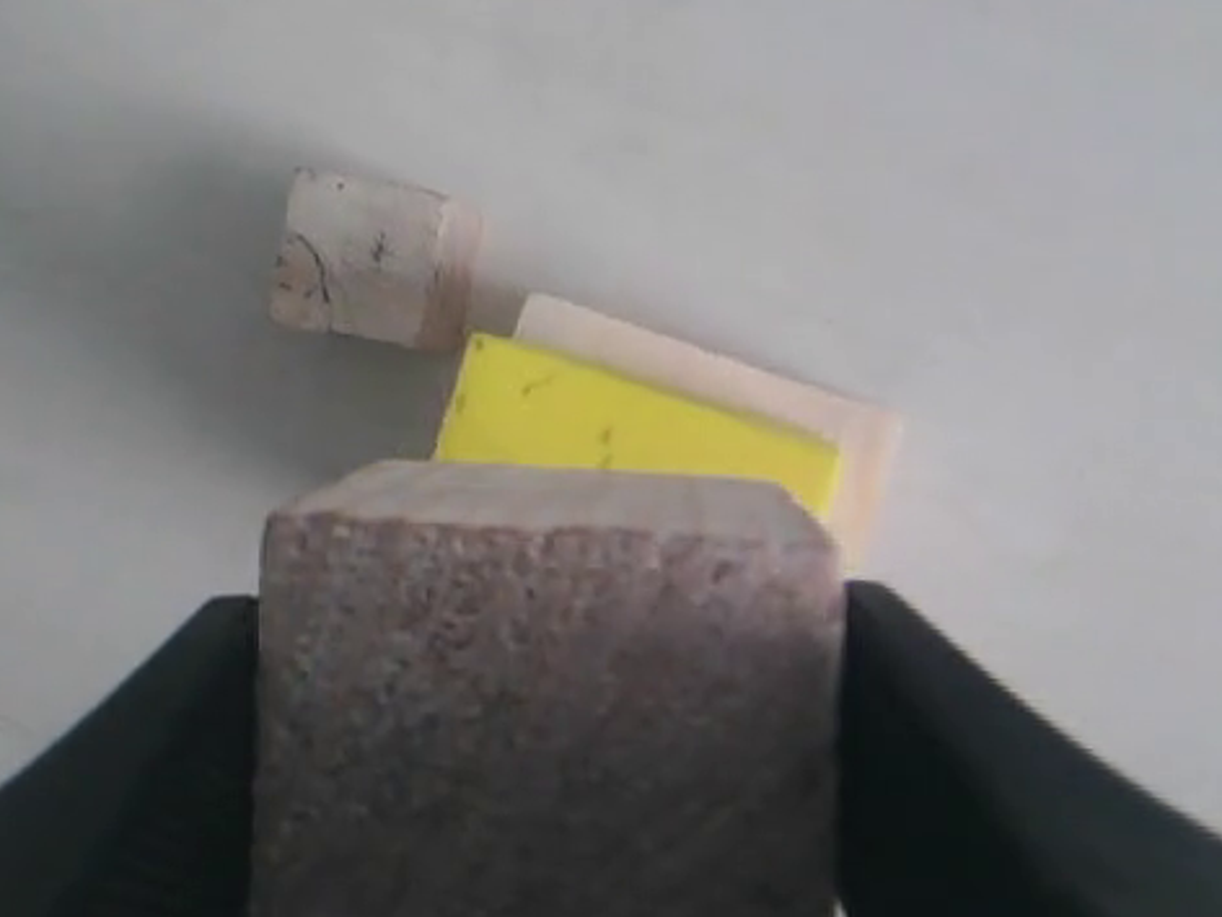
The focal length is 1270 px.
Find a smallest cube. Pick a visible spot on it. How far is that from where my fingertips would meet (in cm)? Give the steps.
Where the fingertips would meet: at (544, 687), depth ≈ 12.0 cm
Smallest cube: at (374, 262), depth ≈ 31.4 cm
Forward = object depth − fingertip depth = 31.4 − 12.0 = 19.4 cm
Right of the fingertips ≈ -4.0 cm
Down from the fingertips ≈ -5.0 cm
Total distance = √(forward² + right² + down²) = √(19.4² + (-4.0)² + (-5.0)²) = 20.4 cm
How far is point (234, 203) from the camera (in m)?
0.366
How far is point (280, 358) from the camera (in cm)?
36.1
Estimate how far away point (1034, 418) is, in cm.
31.7
